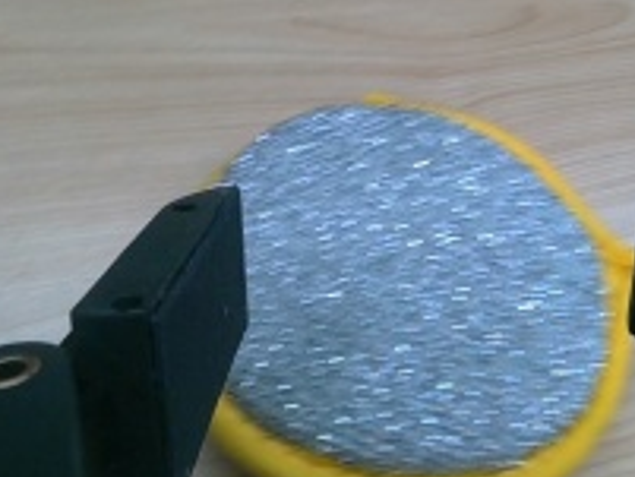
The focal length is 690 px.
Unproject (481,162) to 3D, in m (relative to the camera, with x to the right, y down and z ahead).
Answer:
(0.046, -0.021, 0.187)

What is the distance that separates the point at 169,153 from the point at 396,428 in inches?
4.48

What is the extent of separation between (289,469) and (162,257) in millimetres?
82

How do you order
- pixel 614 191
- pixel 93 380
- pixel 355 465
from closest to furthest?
pixel 93 380, pixel 355 465, pixel 614 191

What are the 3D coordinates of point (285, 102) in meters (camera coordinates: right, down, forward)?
(-0.010, -0.046, 0.232)

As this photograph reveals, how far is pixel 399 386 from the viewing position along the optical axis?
156 mm

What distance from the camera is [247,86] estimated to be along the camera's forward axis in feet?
0.765

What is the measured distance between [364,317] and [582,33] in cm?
17.1

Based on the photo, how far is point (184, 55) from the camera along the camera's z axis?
0.238 meters

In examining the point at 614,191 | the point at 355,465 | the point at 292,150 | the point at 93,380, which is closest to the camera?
the point at 93,380

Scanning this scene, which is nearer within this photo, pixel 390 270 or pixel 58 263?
pixel 390 270

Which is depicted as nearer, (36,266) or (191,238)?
(191,238)

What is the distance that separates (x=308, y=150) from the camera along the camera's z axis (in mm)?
184

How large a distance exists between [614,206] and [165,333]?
18.9cm

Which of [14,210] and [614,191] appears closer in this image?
[14,210]

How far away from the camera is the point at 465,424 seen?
0.506ft

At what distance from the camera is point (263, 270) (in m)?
0.167

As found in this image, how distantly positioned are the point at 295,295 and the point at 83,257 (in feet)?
0.226

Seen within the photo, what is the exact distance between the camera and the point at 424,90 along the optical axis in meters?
0.240

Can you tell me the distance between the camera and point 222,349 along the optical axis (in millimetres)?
95

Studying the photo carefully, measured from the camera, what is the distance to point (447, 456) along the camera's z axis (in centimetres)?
15.1

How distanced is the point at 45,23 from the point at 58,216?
79 millimetres

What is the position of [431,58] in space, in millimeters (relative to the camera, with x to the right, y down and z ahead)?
(42, -67, 248)
